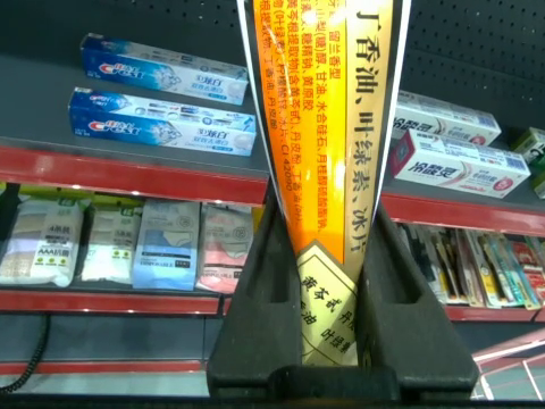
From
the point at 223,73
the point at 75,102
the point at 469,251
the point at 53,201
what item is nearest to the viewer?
the point at 75,102

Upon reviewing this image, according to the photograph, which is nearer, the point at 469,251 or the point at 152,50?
the point at 152,50

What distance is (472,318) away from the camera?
3.129 ft

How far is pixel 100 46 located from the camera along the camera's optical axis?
0.463 m

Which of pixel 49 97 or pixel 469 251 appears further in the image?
pixel 469 251

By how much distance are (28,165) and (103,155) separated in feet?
0.245

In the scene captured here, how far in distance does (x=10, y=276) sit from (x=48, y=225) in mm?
111

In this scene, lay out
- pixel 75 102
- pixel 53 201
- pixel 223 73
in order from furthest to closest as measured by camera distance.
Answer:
pixel 53 201
pixel 223 73
pixel 75 102

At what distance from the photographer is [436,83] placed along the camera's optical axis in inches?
28.05

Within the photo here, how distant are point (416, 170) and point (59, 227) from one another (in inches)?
26.54

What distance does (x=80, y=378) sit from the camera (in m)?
1.048

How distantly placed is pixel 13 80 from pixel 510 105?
0.836m

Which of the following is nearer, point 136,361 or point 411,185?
point 411,185

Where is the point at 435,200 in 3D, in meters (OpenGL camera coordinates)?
(0.228, 0.005, -0.512)

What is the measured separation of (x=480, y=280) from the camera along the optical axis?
0.959 meters

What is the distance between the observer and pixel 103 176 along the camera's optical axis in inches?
16.66

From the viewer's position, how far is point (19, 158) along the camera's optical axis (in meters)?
0.400

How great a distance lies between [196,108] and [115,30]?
0.730ft

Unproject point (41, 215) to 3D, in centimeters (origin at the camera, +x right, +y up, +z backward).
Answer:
(-45.7, -2.2, -76.5)

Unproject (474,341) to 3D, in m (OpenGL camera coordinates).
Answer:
(0.733, -0.498, -1.323)

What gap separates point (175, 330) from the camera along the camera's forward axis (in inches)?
43.55

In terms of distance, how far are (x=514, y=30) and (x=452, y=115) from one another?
0.261 metres

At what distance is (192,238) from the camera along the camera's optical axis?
79.9 cm
